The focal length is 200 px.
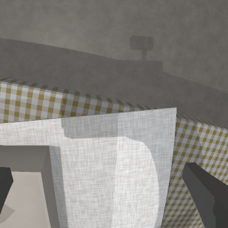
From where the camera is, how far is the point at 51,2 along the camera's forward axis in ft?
2.843

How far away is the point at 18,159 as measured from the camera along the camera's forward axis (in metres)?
0.190

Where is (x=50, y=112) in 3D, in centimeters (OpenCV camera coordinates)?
(-7.0, -0.2, 21.6)

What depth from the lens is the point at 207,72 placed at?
1.112m

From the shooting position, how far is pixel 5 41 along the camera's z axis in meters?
0.885

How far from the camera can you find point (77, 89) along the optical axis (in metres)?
1.027

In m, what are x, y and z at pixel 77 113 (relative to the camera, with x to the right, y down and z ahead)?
(-0.041, 0.000, 0.221)

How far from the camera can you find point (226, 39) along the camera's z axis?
106.8 cm

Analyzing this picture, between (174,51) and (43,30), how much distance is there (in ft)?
2.294

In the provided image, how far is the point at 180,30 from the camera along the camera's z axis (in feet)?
3.318

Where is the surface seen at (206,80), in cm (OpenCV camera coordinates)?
(56.5, -20.1, 112.7)

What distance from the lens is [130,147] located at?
9.54 inches

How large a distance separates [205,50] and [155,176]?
1041mm

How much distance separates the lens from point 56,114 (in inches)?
8.56
